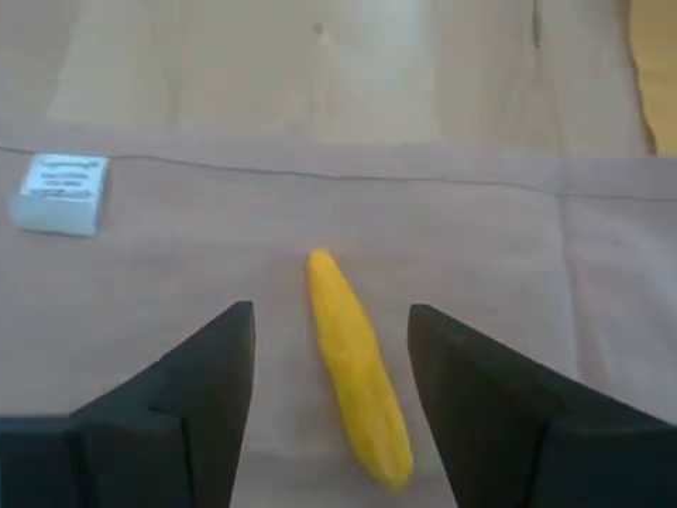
1. How wide does the small white tag @ x=62, y=194 measure, in centimeters?
2.7 centimeters
